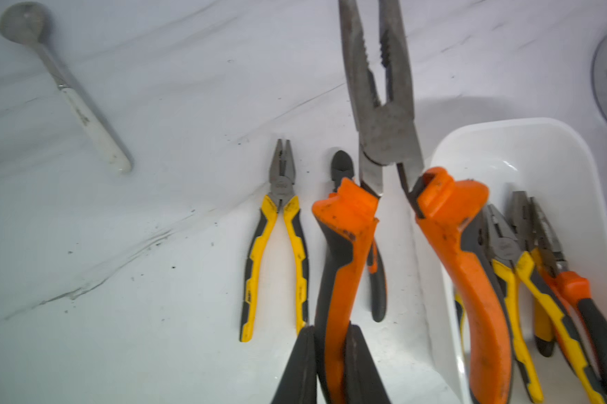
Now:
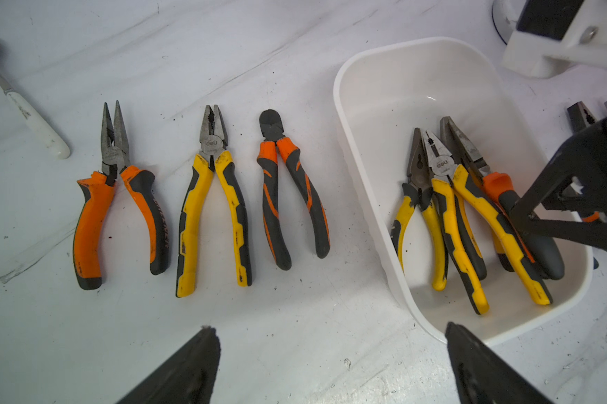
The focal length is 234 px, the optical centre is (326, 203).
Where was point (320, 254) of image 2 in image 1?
[377, 318]
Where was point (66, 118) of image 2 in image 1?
[124, 124]
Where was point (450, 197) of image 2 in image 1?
[512, 284]
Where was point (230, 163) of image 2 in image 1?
[299, 210]
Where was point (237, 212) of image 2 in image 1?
[302, 266]
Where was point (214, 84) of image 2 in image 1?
[285, 106]
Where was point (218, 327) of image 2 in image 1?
[272, 367]
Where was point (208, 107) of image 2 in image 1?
[279, 141]
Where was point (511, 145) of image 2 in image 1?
[585, 248]
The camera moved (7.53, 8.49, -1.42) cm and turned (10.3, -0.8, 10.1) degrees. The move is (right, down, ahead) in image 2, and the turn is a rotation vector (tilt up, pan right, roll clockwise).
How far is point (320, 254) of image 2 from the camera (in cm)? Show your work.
Match in image 1: (377, 318)
Lens distortion: small, but non-square pixels can throw off triangulation
Depth by eye ≈ 21.3 cm
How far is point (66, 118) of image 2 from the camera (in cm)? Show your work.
Match in image 1: (124, 124)
Lens distortion: small
Without the rotation = (124, 124) rotated by (-10.3, 0.8, -10.1) degrees = (129, 203)
Parallax in y = 203 − 118 = 85 px
Pixels from centre = 203 − 203 = 0 px
Depth = (focal length × move down − pixels from centre × move ahead) / parallax = (234 × 8.49 − 0 × (-1.42)) / 85 = (1986.66 − 0) / 85 = 1986.66 / 85 = 23.4 cm
